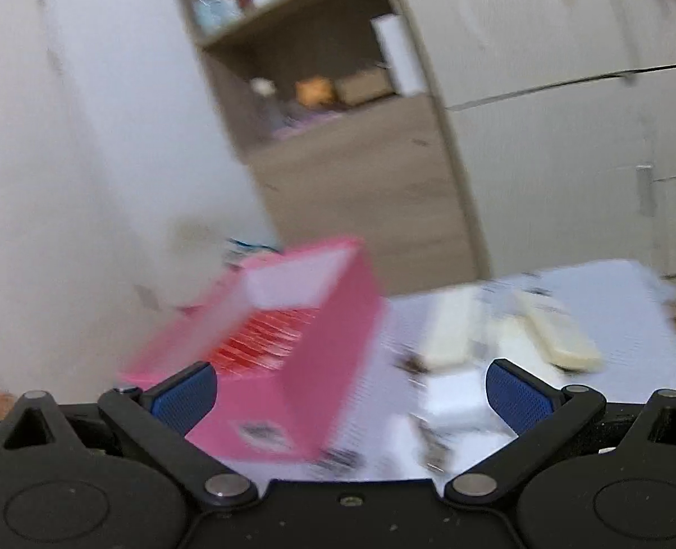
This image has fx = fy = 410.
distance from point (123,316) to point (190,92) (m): 0.89
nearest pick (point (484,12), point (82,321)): point (484,12)
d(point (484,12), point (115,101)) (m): 1.41
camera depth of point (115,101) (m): 1.40
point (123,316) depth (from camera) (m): 1.50
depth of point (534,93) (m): 0.64
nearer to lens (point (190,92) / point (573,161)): point (573,161)
